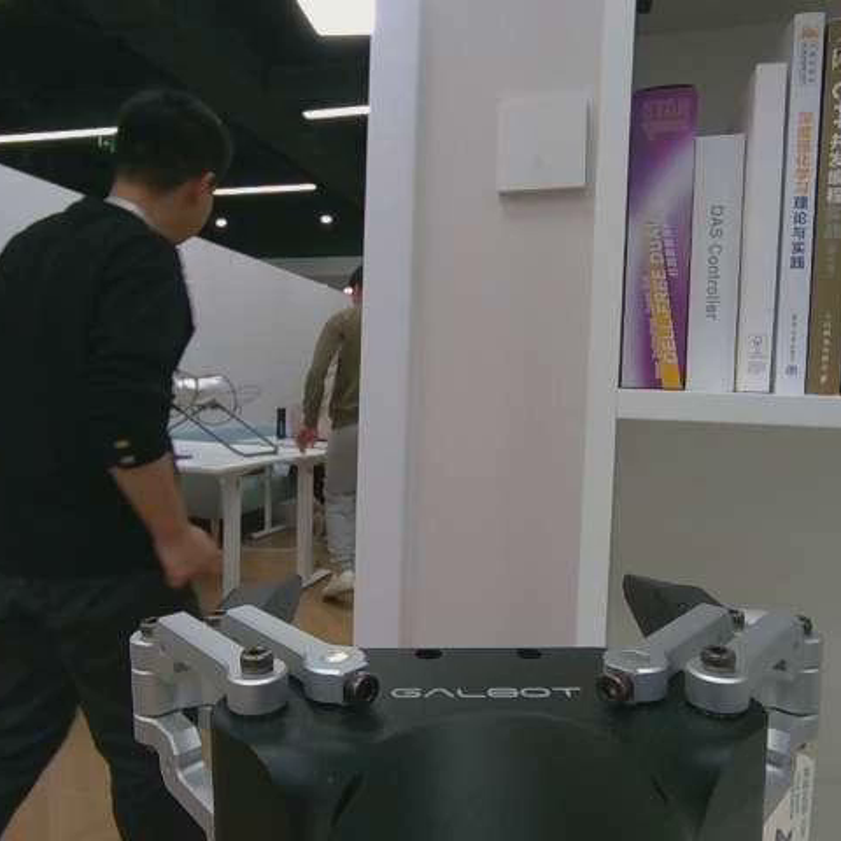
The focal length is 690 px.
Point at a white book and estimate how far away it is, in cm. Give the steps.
Location: (717, 261)
Opposite edges: (692, 262), (739, 264)
Span in pixels = √((739 − 692)² + (264 − 262)²) = 47 px
Actual span ≈ 3.0 cm
Depth = focal length × actual span ÷ span in pixels = 690 × 3.0 ÷ 47 = 44.0 cm
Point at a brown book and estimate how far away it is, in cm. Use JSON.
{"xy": [829, 195], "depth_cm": 42.9}
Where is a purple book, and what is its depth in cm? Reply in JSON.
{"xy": [661, 237], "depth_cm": 46.5}
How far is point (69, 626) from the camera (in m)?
1.178
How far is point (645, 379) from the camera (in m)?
0.472
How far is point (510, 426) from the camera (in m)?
0.690
